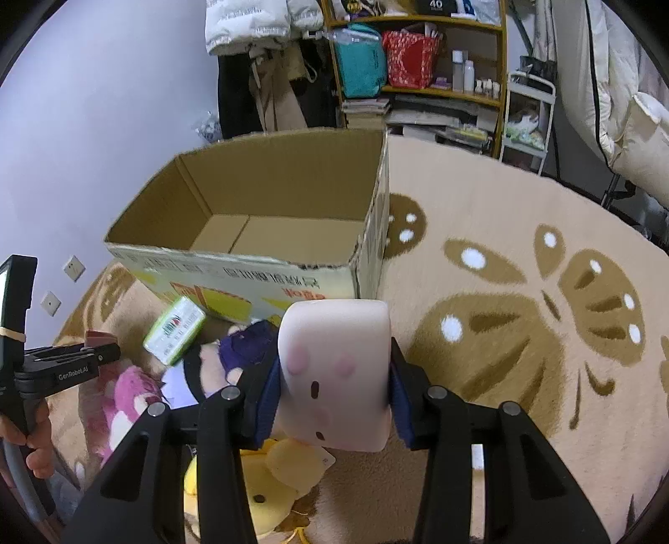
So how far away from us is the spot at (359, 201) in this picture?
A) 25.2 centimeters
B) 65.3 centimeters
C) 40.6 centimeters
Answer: A)
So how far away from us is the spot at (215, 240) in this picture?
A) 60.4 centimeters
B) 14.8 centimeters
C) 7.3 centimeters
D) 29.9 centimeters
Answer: D)
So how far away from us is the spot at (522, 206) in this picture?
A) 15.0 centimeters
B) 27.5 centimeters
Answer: B)
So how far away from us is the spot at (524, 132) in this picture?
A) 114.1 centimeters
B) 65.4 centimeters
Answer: B)
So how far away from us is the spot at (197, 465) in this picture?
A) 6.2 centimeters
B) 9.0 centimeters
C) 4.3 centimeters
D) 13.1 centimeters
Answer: C)
